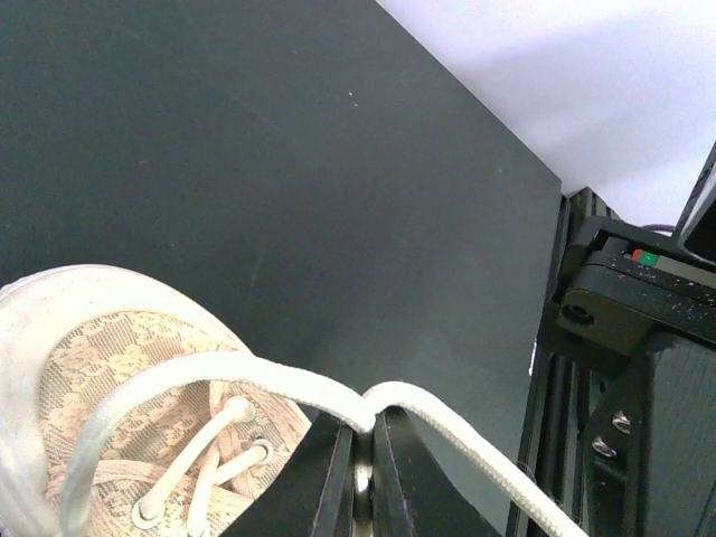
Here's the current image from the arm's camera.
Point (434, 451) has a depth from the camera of 0.261m.
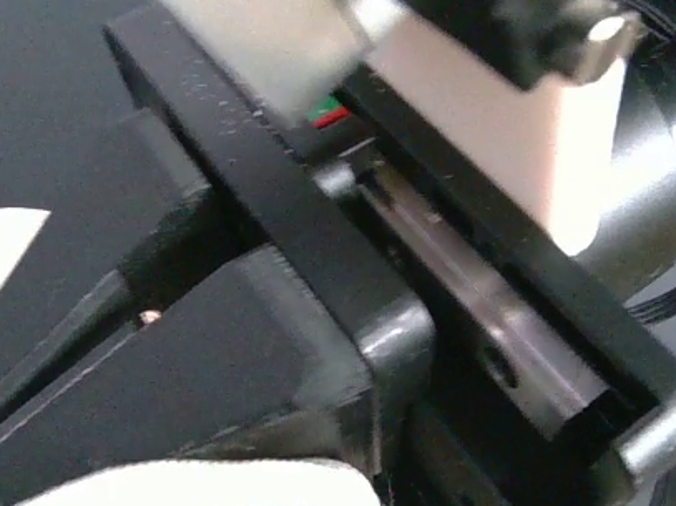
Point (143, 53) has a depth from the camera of 0.096m.
